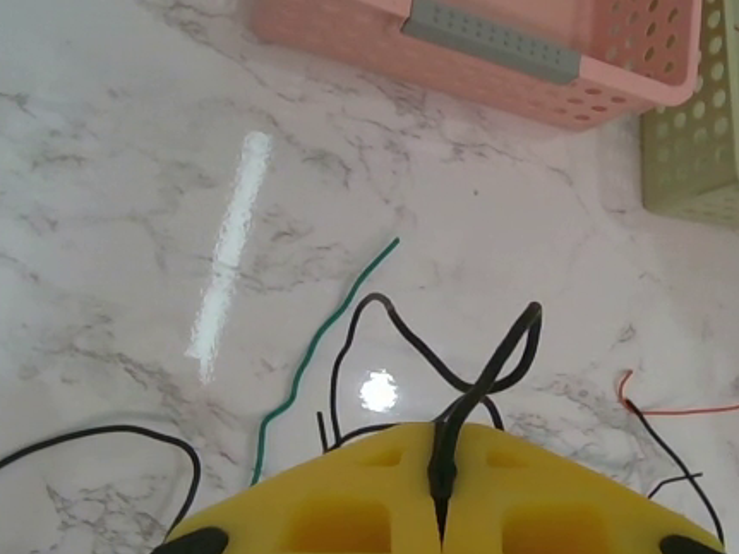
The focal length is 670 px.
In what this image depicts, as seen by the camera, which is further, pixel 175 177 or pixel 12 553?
pixel 175 177

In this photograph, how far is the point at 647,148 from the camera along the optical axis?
1.230 ft

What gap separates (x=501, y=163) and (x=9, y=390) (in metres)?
0.251

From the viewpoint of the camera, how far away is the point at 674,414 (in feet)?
1.203

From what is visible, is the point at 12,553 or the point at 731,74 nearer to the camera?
the point at 12,553

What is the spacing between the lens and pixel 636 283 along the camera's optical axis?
1.218 ft

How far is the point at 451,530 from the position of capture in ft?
0.219

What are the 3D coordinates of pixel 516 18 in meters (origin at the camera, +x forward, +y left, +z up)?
(0.370, -0.084, 0.148)

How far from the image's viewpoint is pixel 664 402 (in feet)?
1.199

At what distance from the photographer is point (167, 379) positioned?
298mm

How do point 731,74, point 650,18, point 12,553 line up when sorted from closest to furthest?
point 12,553 < point 731,74 < point 650,18

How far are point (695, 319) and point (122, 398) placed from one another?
0.309 m

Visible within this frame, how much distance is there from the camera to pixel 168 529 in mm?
290

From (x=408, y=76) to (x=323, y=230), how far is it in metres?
0.091

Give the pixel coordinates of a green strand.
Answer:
(321, 333)

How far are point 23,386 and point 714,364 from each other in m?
0.355

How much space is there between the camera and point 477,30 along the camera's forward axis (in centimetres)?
26.7

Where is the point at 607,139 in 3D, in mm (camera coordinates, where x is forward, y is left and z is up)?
(379, -141, 81)
